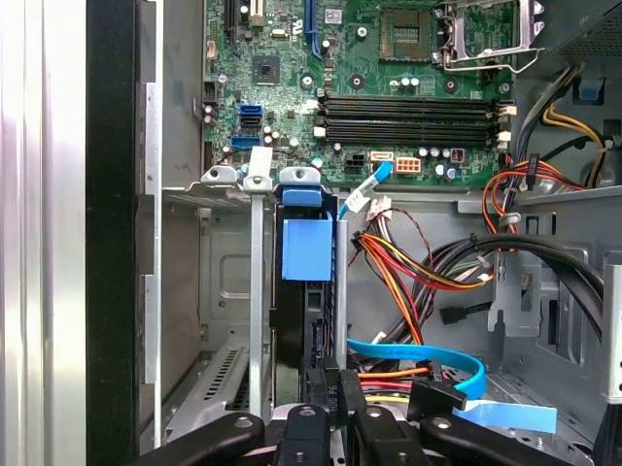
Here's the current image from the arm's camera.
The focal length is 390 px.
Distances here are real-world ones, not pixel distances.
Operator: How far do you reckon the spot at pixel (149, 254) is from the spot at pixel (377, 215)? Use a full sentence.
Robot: The distance separating the spot at pixel (149, 254) and the spot at pixel (377, 215) is roughly 18.7 cm.
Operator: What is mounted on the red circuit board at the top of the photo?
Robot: The circuit board is green rather than red, and it carries memory slots, a processor socket and various connectors.
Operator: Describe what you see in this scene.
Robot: The photo looks down into an open metal computer case with a green circuit board at the top. Below it are a metal bay with blue plastic parts and a tangle of black, red, orange, yellow and blue cables. Black gripper parts reach in from the bottom edge.
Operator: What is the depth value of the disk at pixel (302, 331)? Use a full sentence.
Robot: The depth at the disk at pixel (302, 331) is 17.1 cm.
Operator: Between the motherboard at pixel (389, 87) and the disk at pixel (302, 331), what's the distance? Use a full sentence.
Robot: Going straight from the motherboard at pixel (389, 87) to the disk at pixel (302, 331) covers 22.0 cm.
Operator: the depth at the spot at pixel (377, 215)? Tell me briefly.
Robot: The depth of the spot at pixel (377, 215) is 29.9 cm.
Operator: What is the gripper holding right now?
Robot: Nothing that can be clearly seen
